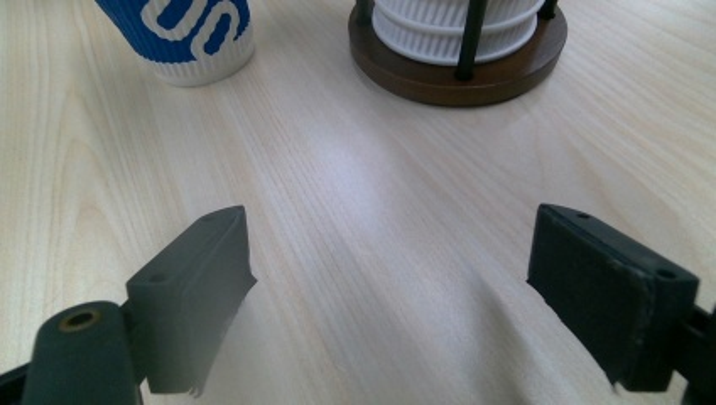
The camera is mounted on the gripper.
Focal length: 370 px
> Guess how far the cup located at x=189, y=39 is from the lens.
6.5 inches
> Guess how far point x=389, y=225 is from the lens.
5.4 inches
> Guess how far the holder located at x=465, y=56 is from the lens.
5.9 inches
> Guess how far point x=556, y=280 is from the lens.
3.4 inches
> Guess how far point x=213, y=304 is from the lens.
3.0 inches
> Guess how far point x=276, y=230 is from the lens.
5.5 inches
